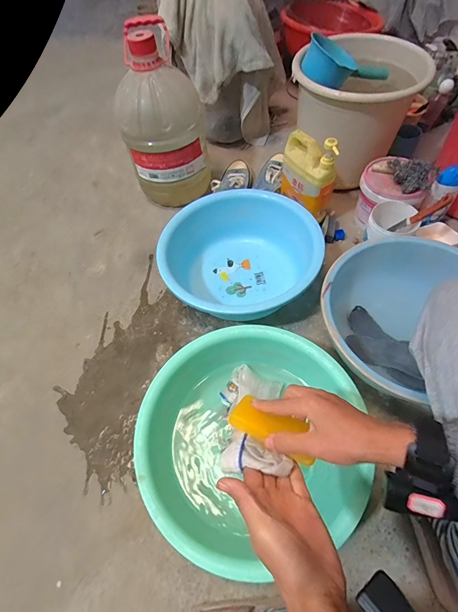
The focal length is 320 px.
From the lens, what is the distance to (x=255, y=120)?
1098 mm

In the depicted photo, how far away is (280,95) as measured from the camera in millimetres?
1157

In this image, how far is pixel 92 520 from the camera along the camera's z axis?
56.9cm

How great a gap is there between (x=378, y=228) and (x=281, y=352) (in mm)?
365

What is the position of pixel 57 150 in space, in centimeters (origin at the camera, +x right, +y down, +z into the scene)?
(-66.7, -60.4, 124.6)

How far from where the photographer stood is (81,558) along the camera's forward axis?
53.8 centimetres

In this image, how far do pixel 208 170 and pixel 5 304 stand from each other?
0.687m

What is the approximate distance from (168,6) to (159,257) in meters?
0.723

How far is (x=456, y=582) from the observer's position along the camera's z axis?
0.454 metres

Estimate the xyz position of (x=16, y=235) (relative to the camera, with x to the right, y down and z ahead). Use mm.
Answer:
(-664, -219, 1002)

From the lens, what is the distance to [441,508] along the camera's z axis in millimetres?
289

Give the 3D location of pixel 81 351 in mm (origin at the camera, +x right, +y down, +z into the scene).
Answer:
(-340, 104, 742)

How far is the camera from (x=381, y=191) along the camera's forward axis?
2.529 feet

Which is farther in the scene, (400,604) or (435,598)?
(435,598)

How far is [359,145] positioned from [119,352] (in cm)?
86.6

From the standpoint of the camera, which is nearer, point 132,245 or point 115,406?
point 115,406

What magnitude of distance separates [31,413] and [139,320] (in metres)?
0.294

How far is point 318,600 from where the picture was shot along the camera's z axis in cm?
23.7

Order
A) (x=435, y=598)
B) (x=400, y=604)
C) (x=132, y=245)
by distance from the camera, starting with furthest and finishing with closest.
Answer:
(x=132, y=245)
(x=435, y=598)
(x=400, y=604)

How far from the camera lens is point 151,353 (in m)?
0.733

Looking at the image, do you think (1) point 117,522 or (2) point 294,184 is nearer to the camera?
(1) point 117,522

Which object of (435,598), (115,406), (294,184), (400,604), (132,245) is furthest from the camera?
(132,245)

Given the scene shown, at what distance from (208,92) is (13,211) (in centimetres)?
73.8
